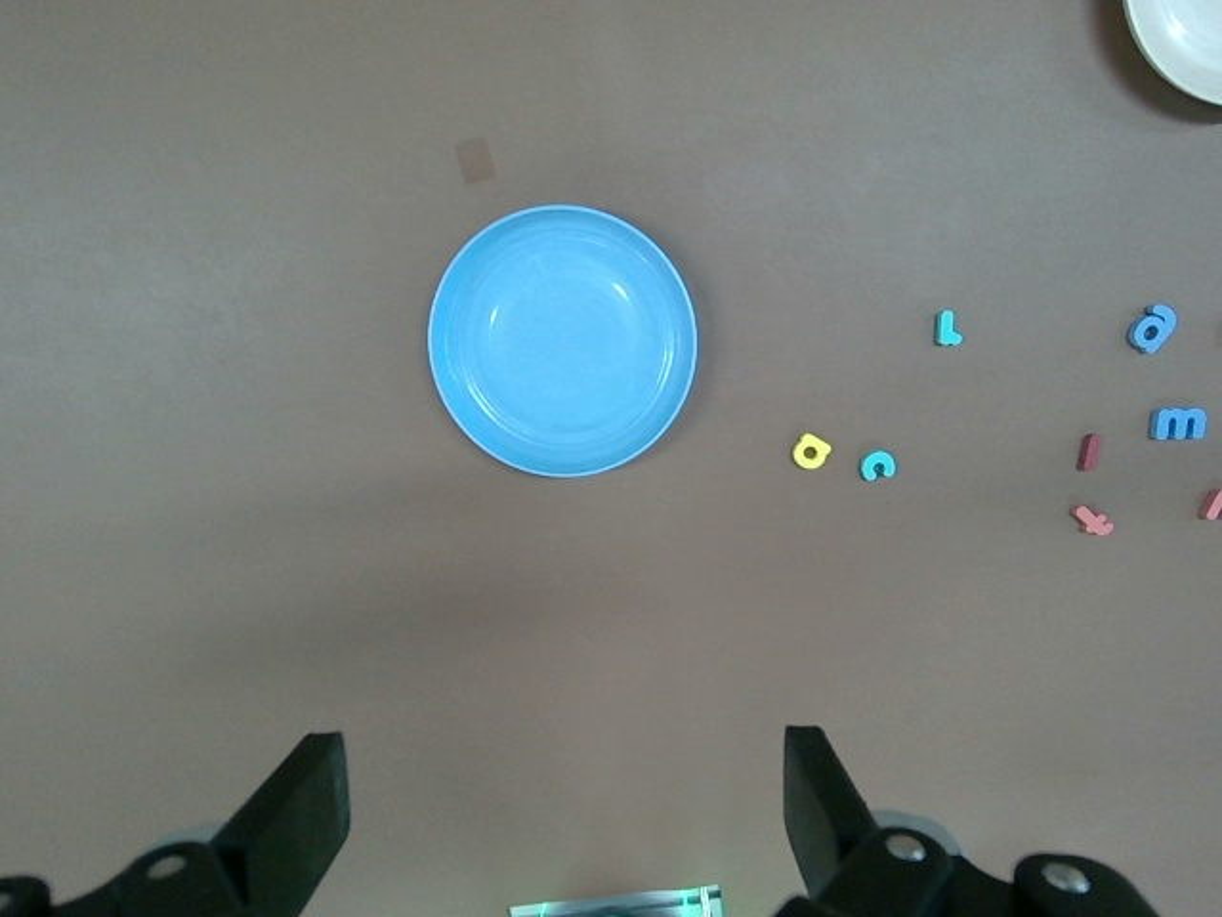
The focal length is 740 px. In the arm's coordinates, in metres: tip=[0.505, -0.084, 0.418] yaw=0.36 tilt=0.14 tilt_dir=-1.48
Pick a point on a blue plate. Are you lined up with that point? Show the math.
Blue plate: pixel (562, 325)
Where the gripper would land: (622, 428)
Offset right in the image ≈ -0.043 m
Offset up in the image ≈ 0.079 m
Image right, in the arm's axes = (cos(yaw), sin(yaw)) = (cos(0.36), sin(0.36)) = (0.936, 0.352)
Image up, in the arm's axes = (-sin(yaw), cos(yaw)) = (-0.352, 0.936)
Move = offset right × image right + offset up × image up = -0.043 × (0.936, 0.352) + 0.079 × (-0.352, 0.936) = (-0.068, 0.059) m
Goal = tip + move = (0.505, -0.084) + (-0.068, 0.059) = (0.437, -0.025) m
Length of the move = √((-0.068)² + 0.059²) = 0.090 m
Lined up (within 0.02 m)? 0.090 ≥ 0.02, so no
